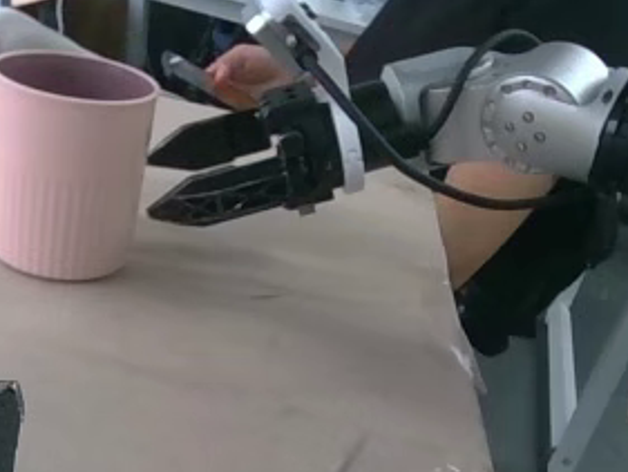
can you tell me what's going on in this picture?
a silver and black robot arm with a two-fingered gripper reaches over a table near a ribbed pink container, with a person partly visible behind it.
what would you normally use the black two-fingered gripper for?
it's used for grasping and holding objects so the arm can move them.
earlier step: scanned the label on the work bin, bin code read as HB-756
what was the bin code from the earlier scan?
it was HB-756
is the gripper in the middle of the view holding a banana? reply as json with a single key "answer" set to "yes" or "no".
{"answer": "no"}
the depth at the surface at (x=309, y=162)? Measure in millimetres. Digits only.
455
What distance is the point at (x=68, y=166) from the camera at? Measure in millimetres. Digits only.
410
